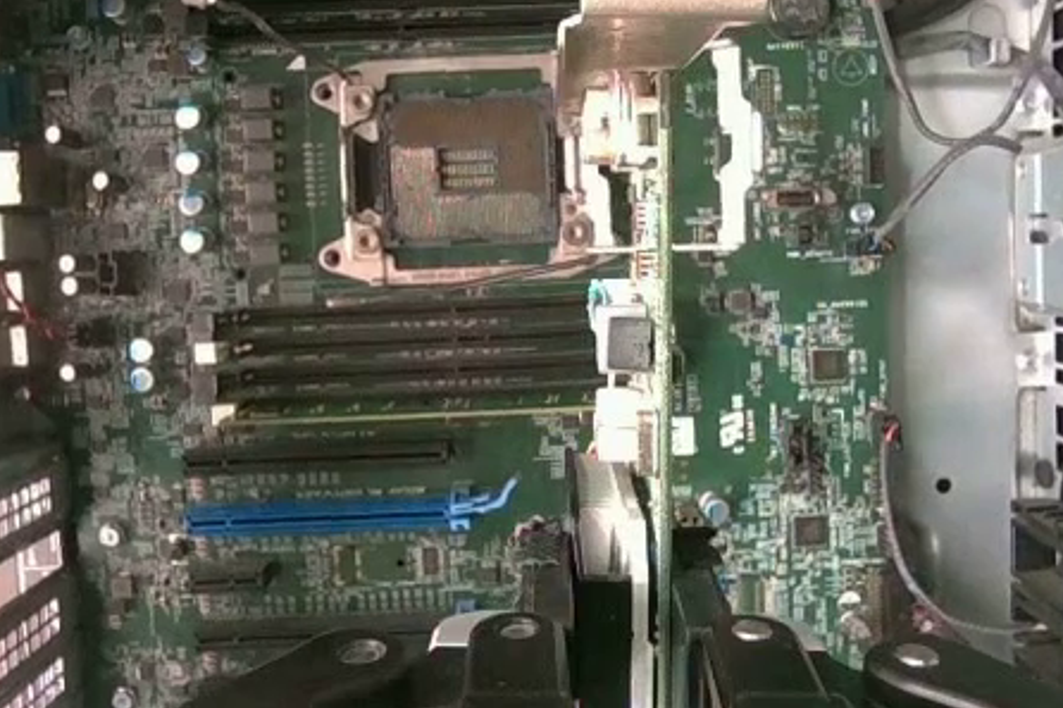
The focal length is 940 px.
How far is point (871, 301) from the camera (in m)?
0.325
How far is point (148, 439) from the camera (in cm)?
32.2
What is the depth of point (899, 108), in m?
0.328
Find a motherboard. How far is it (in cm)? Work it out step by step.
Pixel: (351, 296)
Opposite edges: (37, 326), (884, 282)
Apparent size = √((884 - 37)² + (326 - 282)²) = 848 px
True size ≈ 28.5 cm
Distance from the camera = focal length · true size / apparent size = 940 · 28.5 / 848 = 31.6 cm
